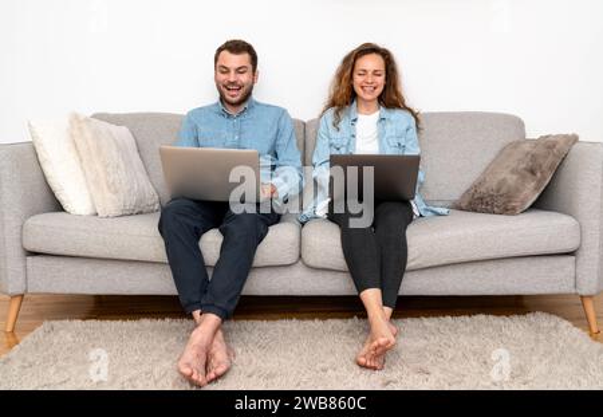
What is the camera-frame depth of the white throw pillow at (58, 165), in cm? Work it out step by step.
Opposite edges: (47, 117), (75, 215)
Actual size across the line of sight: about 36.9 cm
Size in pixels = sqrt((75 - 47)^2 + (215 - 117)^2) = 102 px
Focal length: about 570 px
Depth = focal length * actual size / size in pixels = 570 * 36.9 / 102 = 206.2 cm
